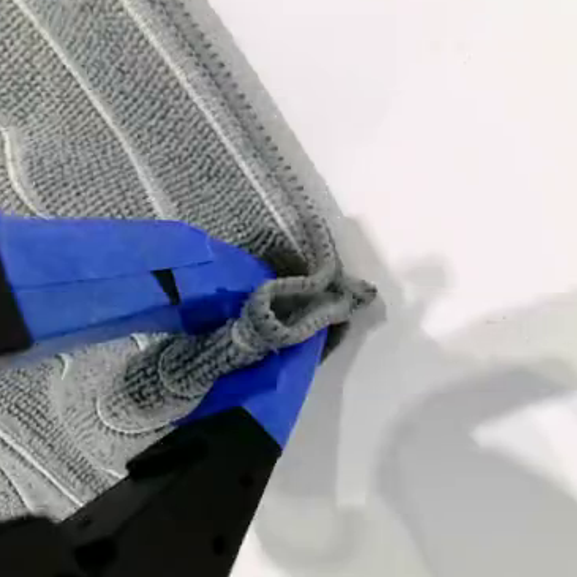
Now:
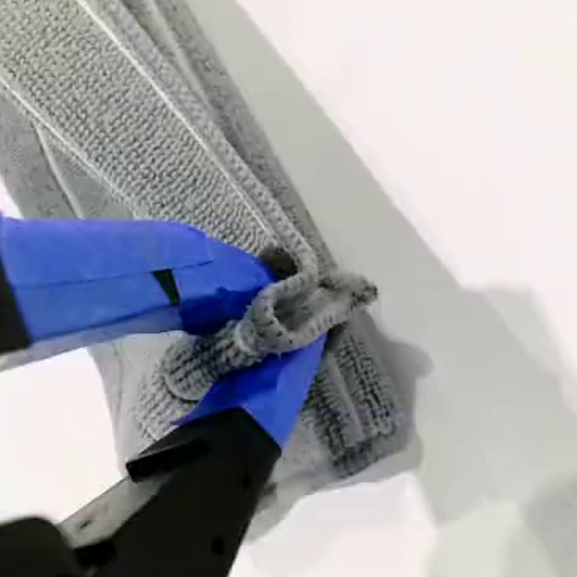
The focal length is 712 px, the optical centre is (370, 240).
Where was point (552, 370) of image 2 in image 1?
hidden
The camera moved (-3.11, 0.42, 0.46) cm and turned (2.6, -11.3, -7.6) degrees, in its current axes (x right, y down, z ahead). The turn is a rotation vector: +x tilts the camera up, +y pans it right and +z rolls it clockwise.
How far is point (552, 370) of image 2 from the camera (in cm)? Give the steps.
Same point in image 1: hidden, so can't triangulate
Depth ≈ 16.3 cm
